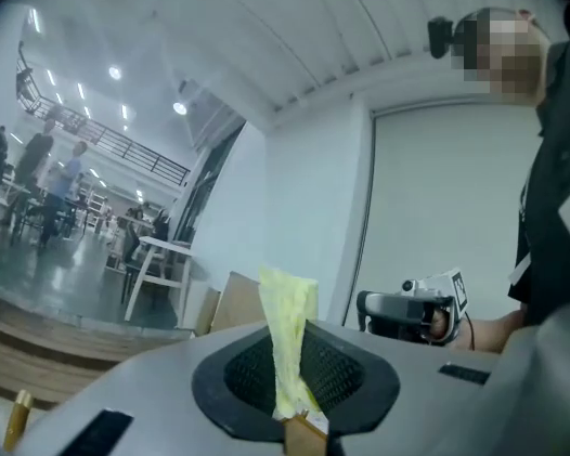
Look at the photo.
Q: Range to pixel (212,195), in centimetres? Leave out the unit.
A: 252.3
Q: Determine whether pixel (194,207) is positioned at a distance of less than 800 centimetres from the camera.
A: yes
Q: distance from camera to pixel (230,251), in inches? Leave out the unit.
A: 59.1
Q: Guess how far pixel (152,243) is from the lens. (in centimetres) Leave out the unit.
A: 111.0
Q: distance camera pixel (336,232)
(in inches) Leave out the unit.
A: 33.2
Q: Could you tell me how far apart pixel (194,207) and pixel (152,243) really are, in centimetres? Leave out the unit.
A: 335.4
